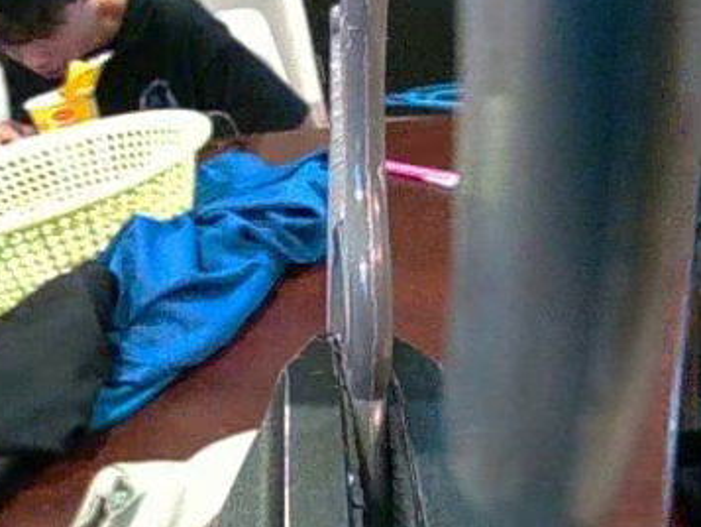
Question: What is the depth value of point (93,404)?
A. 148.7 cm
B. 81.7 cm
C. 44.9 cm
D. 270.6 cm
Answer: C.

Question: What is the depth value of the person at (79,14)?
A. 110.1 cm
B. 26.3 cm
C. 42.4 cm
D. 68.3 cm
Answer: A.

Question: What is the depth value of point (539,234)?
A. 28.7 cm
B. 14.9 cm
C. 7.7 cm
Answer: C.

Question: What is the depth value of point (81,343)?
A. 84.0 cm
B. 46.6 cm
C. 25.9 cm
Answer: B.

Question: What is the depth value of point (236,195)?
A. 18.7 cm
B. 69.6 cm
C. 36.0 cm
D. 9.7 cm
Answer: B.

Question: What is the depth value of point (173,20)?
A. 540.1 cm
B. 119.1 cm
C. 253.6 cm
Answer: B.

